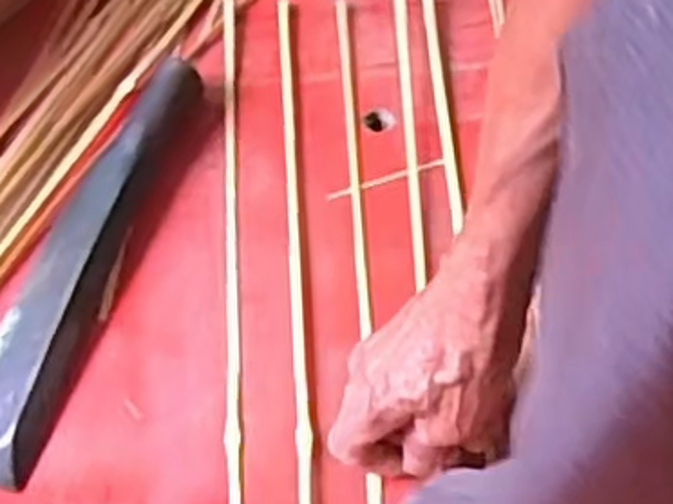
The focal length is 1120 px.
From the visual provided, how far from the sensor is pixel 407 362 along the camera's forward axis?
0.523 m

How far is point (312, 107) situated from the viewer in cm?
71.6

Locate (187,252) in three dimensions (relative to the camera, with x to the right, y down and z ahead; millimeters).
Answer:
(-88, 0, 658)

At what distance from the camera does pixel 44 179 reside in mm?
677

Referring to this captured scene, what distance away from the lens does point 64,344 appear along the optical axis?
619mm

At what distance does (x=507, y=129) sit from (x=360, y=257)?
0.768 feet

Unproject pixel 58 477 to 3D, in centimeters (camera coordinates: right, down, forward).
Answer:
(-14.7, 12.0, 59.1)

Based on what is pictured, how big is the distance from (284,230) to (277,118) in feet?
0.270

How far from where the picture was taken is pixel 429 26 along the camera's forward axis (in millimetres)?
744

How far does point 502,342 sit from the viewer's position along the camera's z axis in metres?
0.502

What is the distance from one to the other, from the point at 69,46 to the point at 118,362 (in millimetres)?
225

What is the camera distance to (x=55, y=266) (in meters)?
0.634

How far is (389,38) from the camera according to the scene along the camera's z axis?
2.441 feet

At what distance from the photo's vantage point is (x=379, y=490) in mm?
587

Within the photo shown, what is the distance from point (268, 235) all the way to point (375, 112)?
0.111 metres

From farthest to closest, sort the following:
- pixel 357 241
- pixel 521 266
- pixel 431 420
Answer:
pixel 357 241 → pixel 431 420 → pixel 521 266

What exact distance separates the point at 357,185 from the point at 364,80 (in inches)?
3.38

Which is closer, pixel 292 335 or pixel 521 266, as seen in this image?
pixel 521 266

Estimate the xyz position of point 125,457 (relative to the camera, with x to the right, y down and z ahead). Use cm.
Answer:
(-11.3, 11.1, 59.8)

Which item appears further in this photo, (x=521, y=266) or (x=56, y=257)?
(x=56, y=257)

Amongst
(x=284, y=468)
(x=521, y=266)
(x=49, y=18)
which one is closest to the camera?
(x=521, y=266)

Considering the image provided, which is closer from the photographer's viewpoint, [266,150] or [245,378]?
[245,378]
